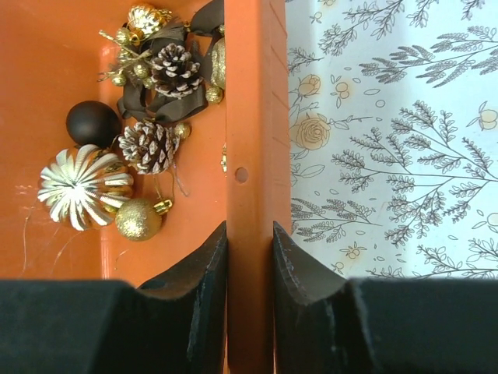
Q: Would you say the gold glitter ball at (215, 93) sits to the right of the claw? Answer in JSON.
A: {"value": false}
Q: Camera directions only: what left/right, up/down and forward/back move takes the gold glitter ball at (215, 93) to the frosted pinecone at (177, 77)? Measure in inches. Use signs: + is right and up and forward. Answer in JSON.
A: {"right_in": -1.2, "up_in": 0.5, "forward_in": 0.1}
